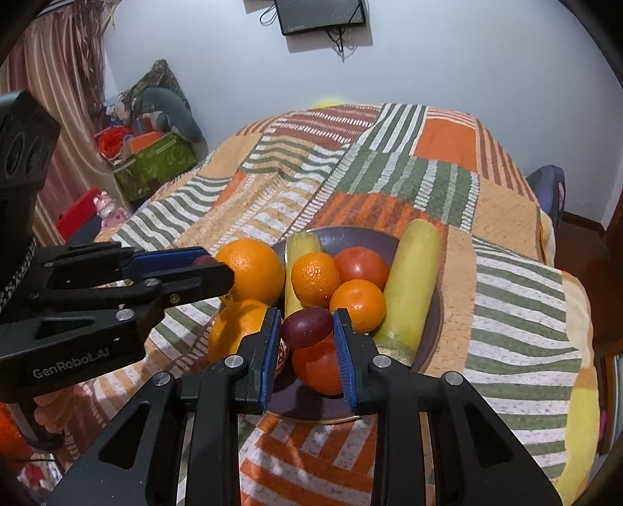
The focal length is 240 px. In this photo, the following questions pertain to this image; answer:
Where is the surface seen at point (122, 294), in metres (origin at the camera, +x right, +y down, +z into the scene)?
(-0.071, 0.014, 0.074)

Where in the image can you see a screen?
[322,15]

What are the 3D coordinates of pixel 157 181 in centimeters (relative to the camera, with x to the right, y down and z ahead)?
(-71.6, -37.1, 97.1)

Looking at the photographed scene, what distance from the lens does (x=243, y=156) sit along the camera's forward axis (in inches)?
16.90

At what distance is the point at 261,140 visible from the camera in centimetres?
43.8

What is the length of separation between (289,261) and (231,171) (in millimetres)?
305

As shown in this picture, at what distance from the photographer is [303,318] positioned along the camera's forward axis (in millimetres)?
114

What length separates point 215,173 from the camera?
0.448m

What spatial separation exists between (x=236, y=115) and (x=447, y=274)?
56.78 inches

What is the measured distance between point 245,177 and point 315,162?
0.409ft

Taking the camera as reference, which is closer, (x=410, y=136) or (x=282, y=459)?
(x=282, y=459)

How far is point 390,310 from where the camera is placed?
0.147m

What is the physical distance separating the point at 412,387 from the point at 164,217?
430 millimetres

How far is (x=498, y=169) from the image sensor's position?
0.978 ft

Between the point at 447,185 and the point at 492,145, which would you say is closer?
the point at 447,185

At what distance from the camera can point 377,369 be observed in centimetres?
7.3

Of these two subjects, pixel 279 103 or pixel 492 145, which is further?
pixel 279 103

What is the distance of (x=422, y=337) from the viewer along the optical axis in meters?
0.148

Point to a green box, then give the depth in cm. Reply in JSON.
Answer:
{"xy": [155, 164], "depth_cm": 116.6}
